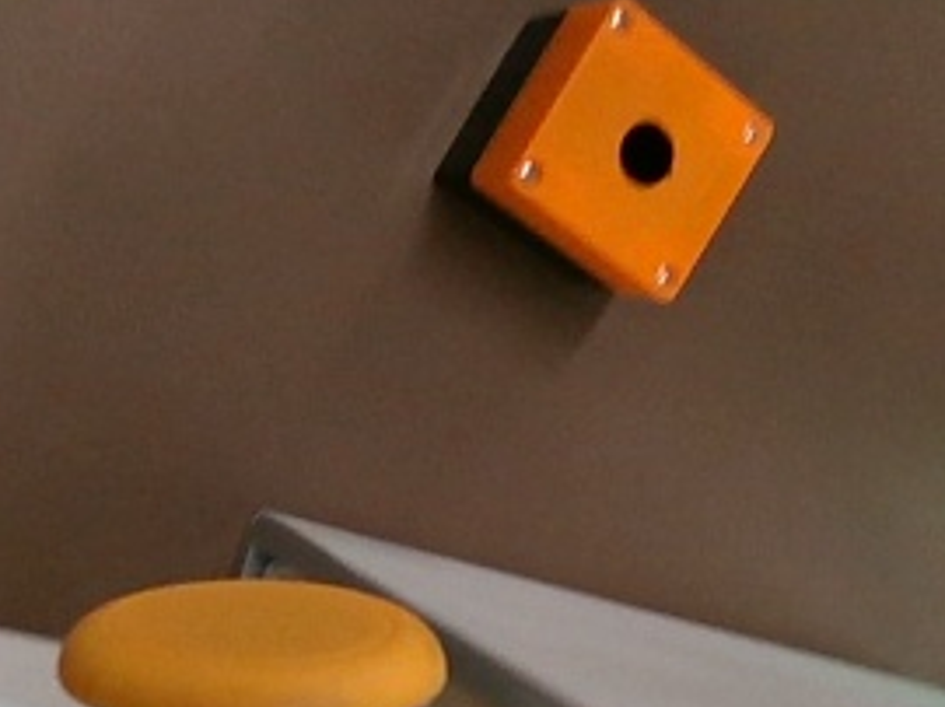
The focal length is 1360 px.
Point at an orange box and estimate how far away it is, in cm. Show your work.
Location: (603, 134)
Endpoints: (502, 68), (727, 209)
Apparent span = sqrt((727 - 502)^2 + (209 - 68)^2) = 266 px
Actual span: about 9.5 cm
Distance from the camera = focal length * actual span / apparent span = 1360 * 9.5 / 266 = 48.6 cm
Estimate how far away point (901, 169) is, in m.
0.567
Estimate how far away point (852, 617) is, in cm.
61.8
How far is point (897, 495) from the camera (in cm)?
61.0
